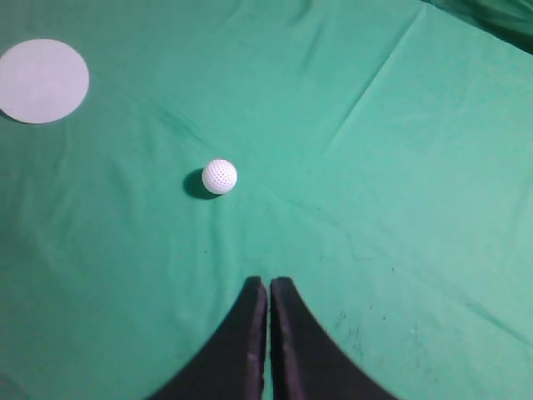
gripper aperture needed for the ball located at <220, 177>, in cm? 4.0 cm
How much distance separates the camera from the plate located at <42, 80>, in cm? 54.1 cm
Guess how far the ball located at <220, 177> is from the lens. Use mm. 458 mm
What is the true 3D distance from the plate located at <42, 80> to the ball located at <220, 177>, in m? 0.287 m
